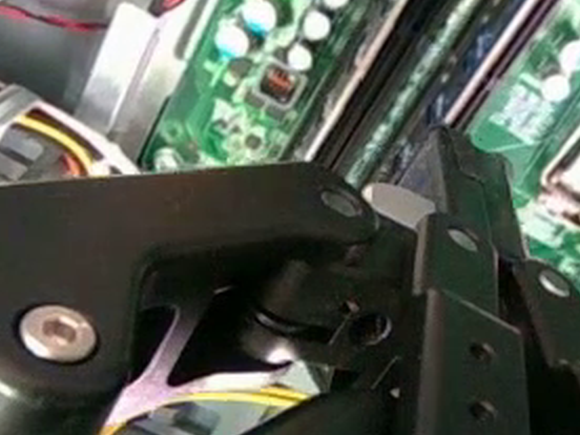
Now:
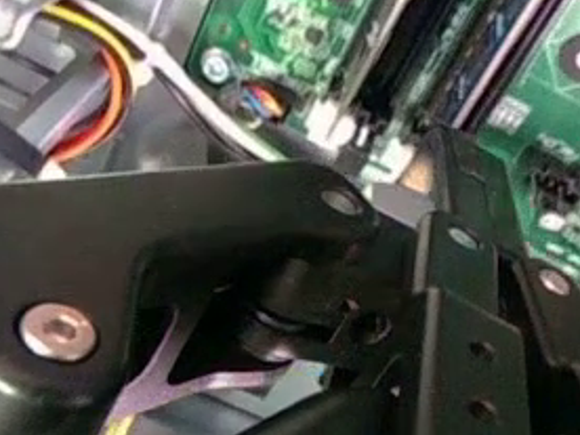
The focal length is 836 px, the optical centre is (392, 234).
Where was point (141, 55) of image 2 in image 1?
[100, 156]
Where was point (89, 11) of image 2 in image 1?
[55, 119]
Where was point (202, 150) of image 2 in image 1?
hidden
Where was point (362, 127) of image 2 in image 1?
hidden
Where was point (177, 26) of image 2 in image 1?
[134, 123]
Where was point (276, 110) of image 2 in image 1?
hidden
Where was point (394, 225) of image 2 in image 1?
on the gripper
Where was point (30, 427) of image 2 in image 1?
on the gripper
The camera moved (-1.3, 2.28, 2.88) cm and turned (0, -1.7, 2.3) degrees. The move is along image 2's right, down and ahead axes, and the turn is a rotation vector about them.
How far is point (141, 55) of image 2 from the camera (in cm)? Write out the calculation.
In image 1: (100, 156)
Lens distortion: small
Corrected for the turn = (100, 156) rotated by (0, 1.7, -2.3) degrees = (125, 168)
Disparity in y = 168 − 55 = 113 px
Pixels from centre = 168 − 234 = -66 px
Depth = (focal length × move down − pixels from centre × move ahead) ÷ disparity = (836 × 2.28 − (-66) × 2.88) ÷ 113 = (1906.08 − (-190.08)) ÷ 113 = 2096.16 ÷ 113 = 18.6 cm
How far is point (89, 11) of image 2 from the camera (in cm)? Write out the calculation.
In image 1: (55, 119)
Lens distortion: small
Corrected for the turn = (55, 119) rotated by (0, 1.7, -2.3) degrees = (79, 133)
Disparity in y = 133 − 11 = 122 px
Pixels from centre = 133 − 234 = -101 px
Depth = (focal length × move down − pixels from centre × move ahead) ÷ disparity = (836 × 2.28 − (-101) × 2.88) ÷ 122 = (1906.08 − (-290.88)) ÷ 122 = 2196.96 ÷ 122 = 18.0 cm
